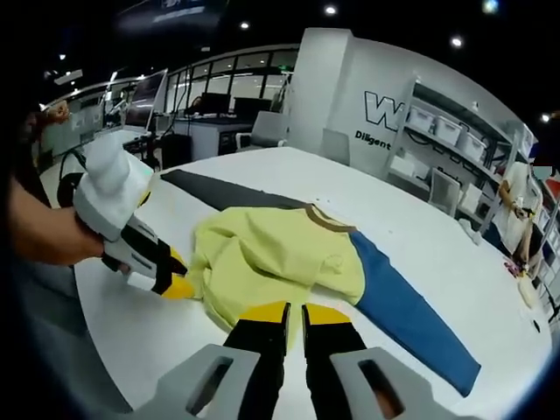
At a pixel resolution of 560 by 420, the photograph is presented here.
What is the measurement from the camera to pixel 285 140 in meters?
2.013

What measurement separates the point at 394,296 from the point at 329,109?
7.833 ft

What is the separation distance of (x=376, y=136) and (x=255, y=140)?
5.229ft

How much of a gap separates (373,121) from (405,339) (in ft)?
8.475

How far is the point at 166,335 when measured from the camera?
0.144m

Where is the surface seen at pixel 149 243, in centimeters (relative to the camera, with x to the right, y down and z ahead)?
(-16.0, 2.7, 16.2)

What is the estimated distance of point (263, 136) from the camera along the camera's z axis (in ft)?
6.864

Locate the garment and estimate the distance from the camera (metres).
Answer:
[280,262], 0.250 metres

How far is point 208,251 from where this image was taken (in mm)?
255

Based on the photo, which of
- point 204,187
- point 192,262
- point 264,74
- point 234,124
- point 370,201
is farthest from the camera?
point 264,74

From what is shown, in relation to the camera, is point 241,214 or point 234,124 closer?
point 241,214

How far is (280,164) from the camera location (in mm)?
730

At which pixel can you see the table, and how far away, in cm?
(420,236), 46.4 cm

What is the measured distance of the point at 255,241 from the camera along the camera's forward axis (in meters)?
0.313

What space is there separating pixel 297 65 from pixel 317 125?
3.321 feet

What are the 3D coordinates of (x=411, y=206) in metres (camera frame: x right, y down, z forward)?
(0.530, -0.060, 0.687)

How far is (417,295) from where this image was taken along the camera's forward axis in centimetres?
26.5

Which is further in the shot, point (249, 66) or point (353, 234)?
point (249, 66)

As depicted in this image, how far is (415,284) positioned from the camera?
0.290 meters
